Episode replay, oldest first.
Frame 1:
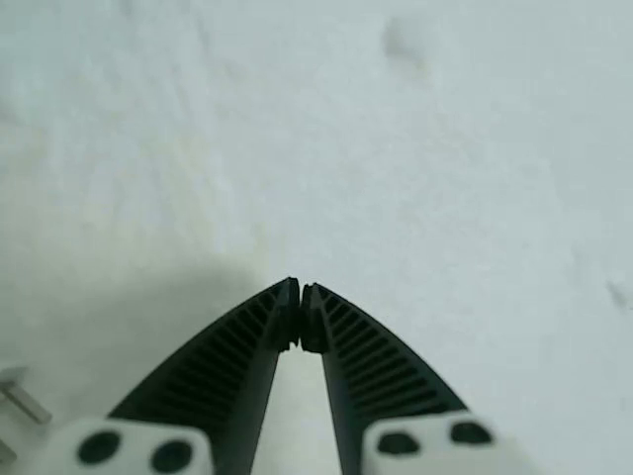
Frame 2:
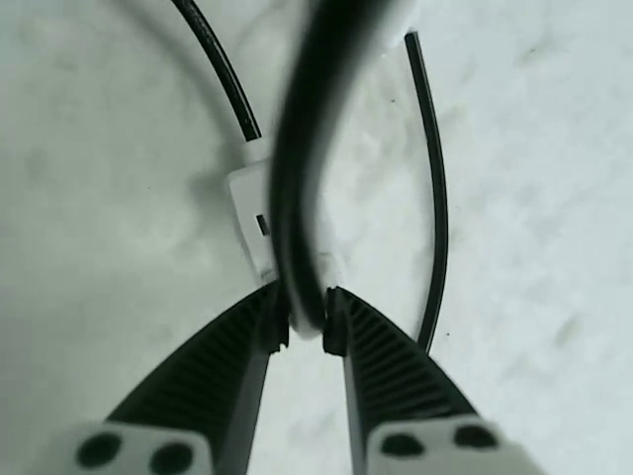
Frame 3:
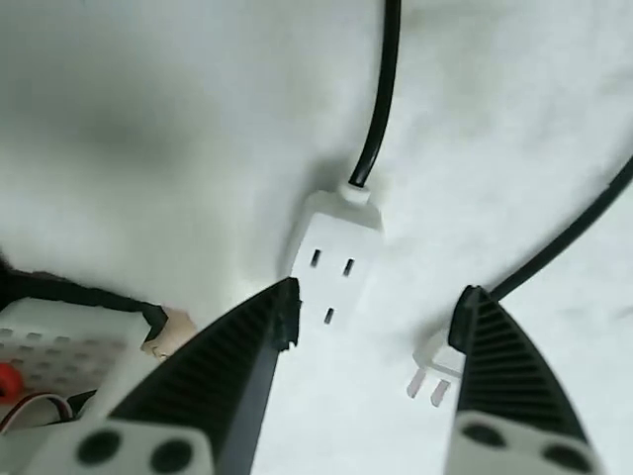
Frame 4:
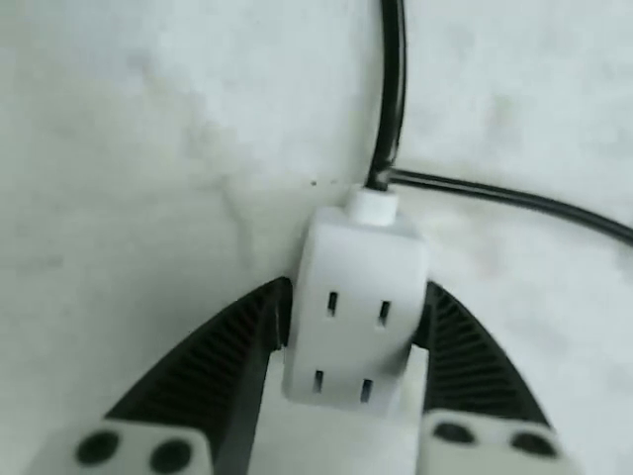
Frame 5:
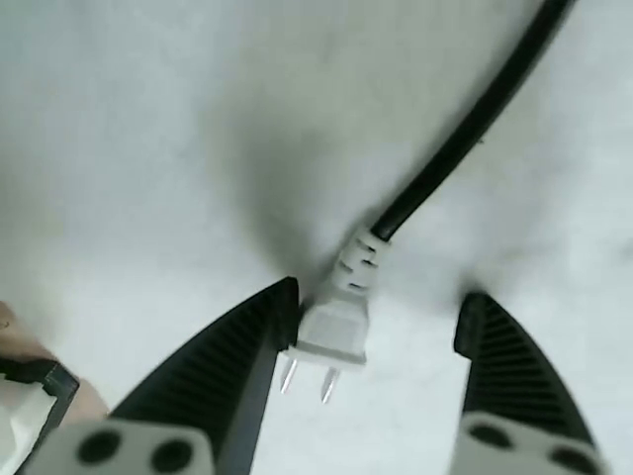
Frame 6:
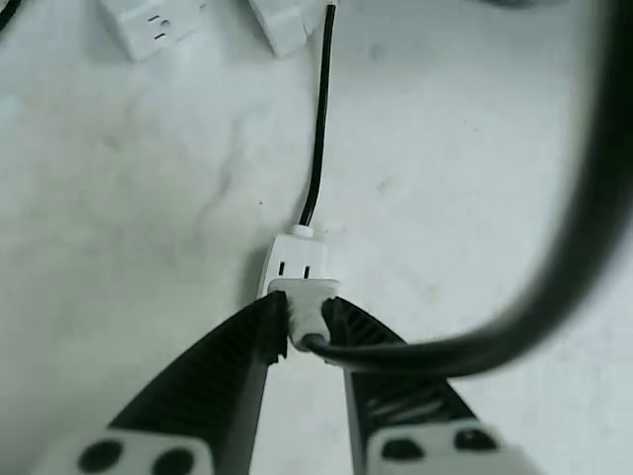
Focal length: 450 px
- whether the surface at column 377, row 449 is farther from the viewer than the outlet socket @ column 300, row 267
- no
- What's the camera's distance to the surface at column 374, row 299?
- 9 inches
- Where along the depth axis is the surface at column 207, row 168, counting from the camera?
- 9 inches
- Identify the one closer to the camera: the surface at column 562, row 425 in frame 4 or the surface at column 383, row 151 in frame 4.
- the surface at column 383, row 151 in frame 4
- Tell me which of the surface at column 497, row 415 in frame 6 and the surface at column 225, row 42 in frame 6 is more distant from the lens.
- the surface at column 225, row 42 in frame 6
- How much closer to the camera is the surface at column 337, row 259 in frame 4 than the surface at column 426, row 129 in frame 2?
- 1 inch
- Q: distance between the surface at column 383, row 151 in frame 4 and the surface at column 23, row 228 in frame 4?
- 5 inches
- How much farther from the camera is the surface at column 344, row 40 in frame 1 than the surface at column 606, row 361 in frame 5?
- 1 inch
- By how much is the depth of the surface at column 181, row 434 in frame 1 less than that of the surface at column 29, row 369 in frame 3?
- 4 inches
